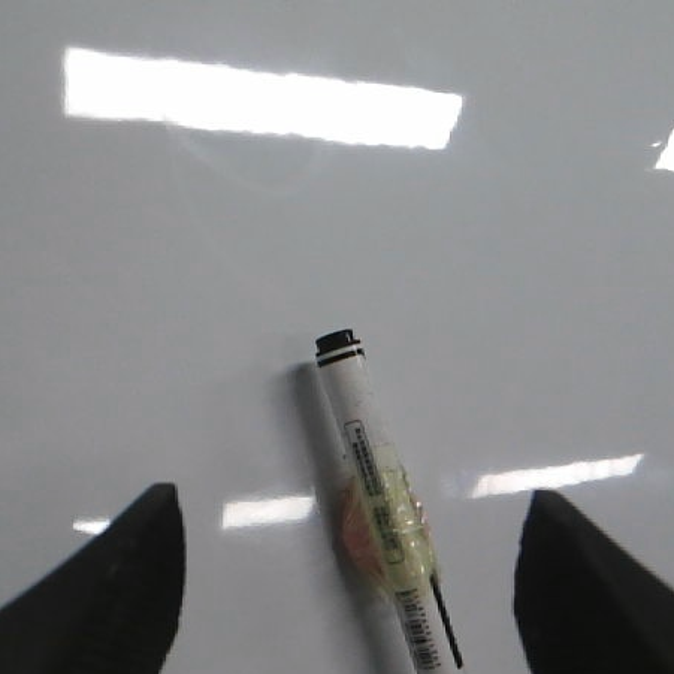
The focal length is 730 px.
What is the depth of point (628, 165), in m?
0.333
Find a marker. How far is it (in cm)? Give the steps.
Location: (392, 511)
Opposite edges: (370, 531), (420, 515)
Span in the image = √((420 − 370)² + (531 − 515)²) = 52 px
True span ≈ 1.7 cm
Depth = focal length × true span ÷ span in the image = 730 × 1.7 ÷ 52 = 23.9 cm
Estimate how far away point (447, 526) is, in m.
0.268
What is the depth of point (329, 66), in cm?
27.7
